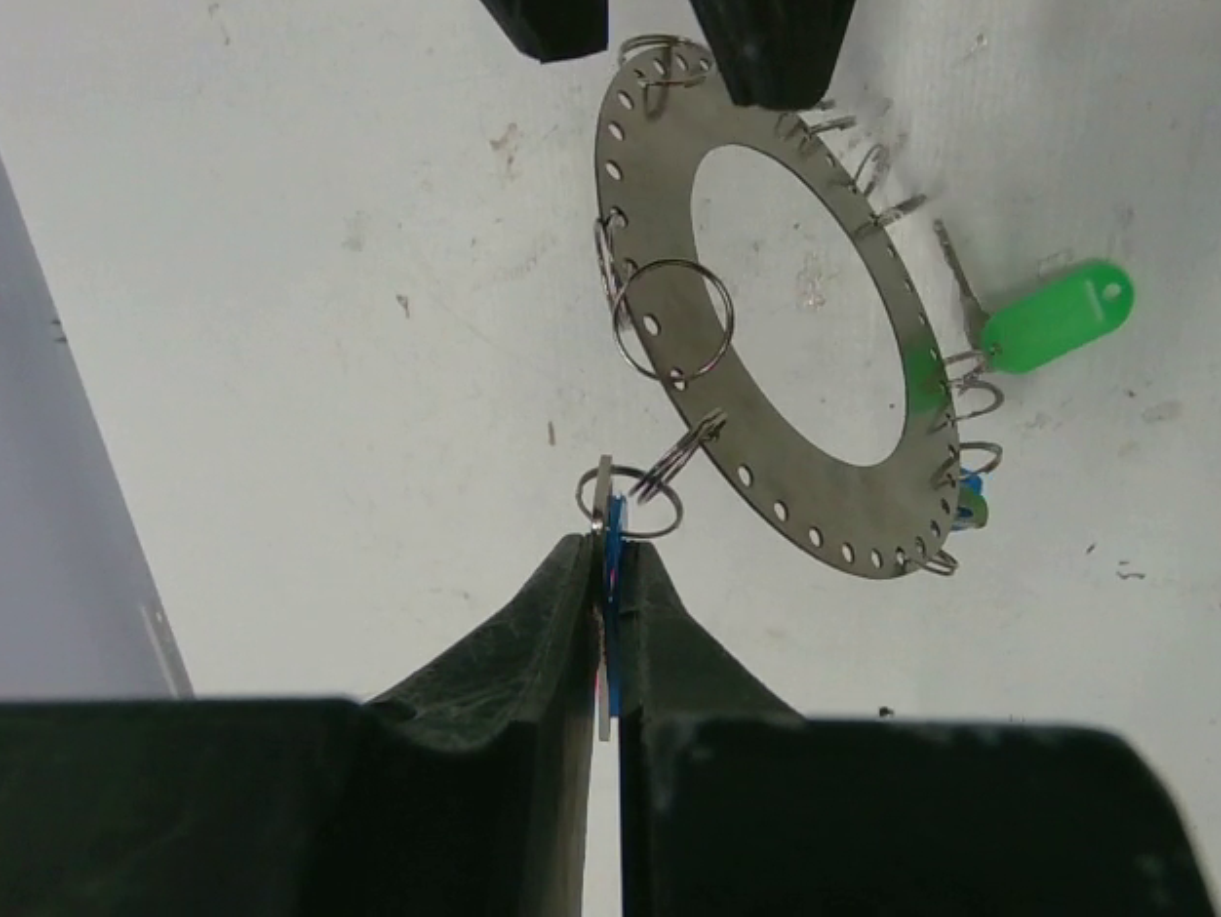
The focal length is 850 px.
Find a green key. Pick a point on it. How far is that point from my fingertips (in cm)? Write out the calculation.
Where the fingertips would meet: at (611, 555), depth: about 14.9 cm
Green key: at (1079, 307), depth: about 24.4 cm
Forward = object depth - fingertip depth = 24.4 - 14.9 = 9.5 cm
Right of the fingertips: about 13.3 cm
Down from the fingertips: about -6.1 cm
Straight-line distance = sqrt(forward^2 + right^2 + down^2) = sqrt(9.5^2 + 13.3^2 + (-6.1)^2) = 17.4 cm
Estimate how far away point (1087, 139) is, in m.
0.251
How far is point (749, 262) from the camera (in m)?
0.313
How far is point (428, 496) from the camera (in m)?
0.440
